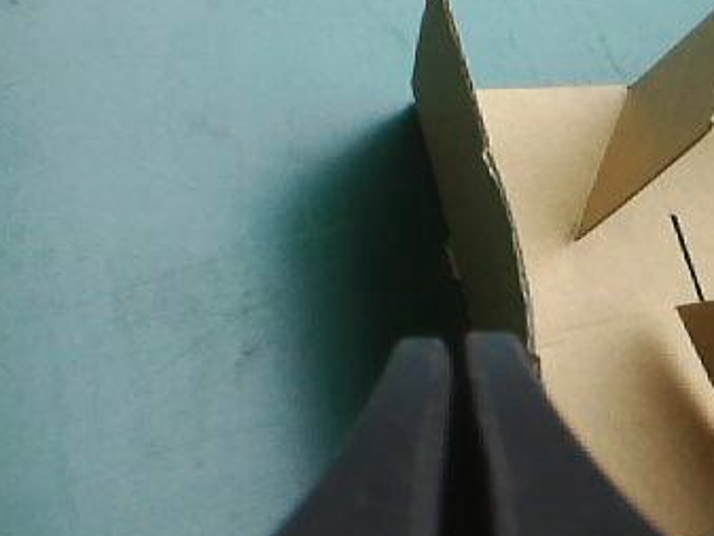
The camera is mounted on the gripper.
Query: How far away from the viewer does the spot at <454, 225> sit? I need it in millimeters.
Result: Approximately 376 mm.
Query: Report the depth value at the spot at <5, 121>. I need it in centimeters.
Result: Estimated at 34.7 cm.
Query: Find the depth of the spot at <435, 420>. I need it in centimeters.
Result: I'd say 9.8 cm.
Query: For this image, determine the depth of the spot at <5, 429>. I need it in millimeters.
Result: It's roughly 319 mm from the lens.
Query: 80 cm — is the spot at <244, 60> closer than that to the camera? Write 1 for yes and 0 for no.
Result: 1
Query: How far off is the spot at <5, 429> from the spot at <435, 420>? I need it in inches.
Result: I get 9.8 in.
